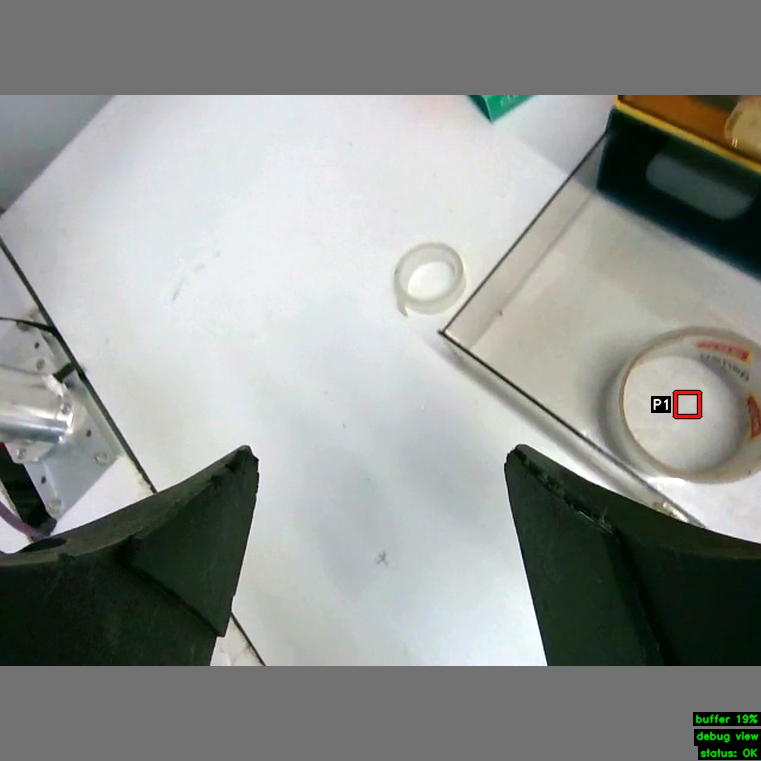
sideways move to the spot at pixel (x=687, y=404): 193 millimetres to the right
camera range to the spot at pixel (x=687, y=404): 292 millimetres
